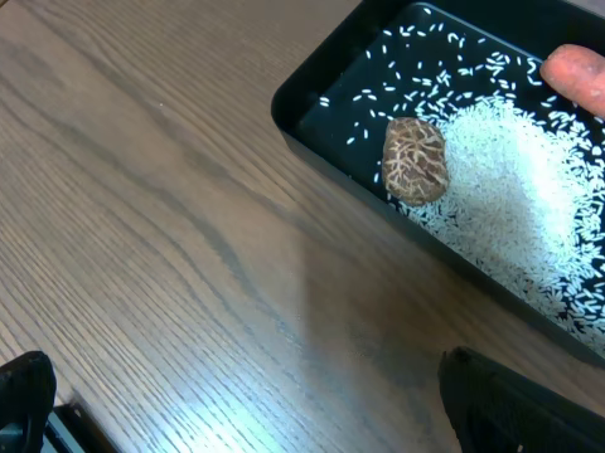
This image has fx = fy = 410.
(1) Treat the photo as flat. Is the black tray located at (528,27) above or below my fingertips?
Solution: Above
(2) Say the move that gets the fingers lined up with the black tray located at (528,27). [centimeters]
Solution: Right: 19.8 centimeters, up: 7.4 centimeters
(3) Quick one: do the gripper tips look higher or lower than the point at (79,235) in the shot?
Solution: Lower
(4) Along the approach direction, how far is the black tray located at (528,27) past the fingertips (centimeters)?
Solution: 24.9 centimeters
